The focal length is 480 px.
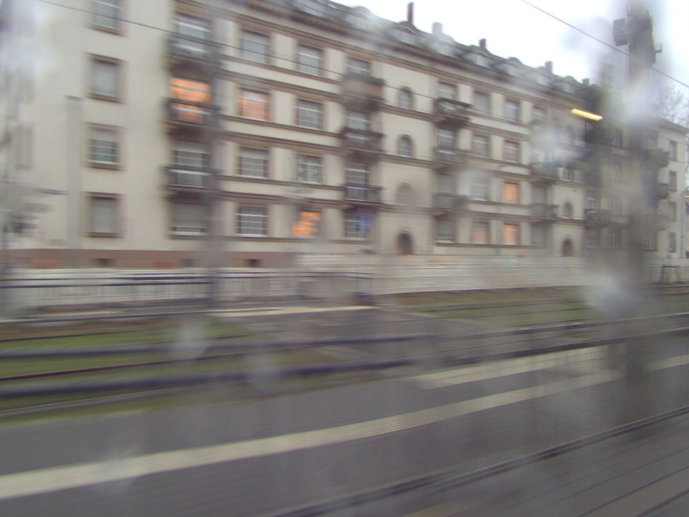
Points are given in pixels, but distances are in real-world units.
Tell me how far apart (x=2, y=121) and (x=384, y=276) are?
24.4 m

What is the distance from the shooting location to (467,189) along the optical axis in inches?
1441

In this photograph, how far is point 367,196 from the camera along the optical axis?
15956 millimetres

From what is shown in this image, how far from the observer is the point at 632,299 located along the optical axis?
4.48 meters

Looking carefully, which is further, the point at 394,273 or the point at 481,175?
the point at 481,175

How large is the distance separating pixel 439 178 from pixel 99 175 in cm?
2275

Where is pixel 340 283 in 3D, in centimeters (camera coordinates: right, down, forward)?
(-16, 82, 1636)

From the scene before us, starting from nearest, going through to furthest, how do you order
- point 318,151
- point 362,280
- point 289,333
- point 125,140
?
point 289,333, point 362,280, point 125,140, point 318,151

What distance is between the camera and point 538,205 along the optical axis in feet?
138

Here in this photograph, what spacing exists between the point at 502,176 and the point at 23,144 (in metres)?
32.8

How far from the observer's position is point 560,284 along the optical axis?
902 inches

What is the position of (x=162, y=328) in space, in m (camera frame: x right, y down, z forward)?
(-3.53, 1.32, 9.05)

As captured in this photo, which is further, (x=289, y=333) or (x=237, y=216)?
(x=237, y=216)

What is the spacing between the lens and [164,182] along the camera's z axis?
22.9m

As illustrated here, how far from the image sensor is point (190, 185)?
23688 mm

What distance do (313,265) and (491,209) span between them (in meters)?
25.5

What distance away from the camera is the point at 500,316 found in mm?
12413

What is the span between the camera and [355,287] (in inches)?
659

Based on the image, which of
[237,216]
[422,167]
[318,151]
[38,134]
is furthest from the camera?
[422,167]

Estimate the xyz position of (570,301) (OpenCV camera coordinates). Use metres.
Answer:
(7.58, 1.38, 16.89)

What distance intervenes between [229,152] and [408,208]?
13.2 m

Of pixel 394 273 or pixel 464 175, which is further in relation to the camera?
pixel 464 175

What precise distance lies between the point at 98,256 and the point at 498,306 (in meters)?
18.2
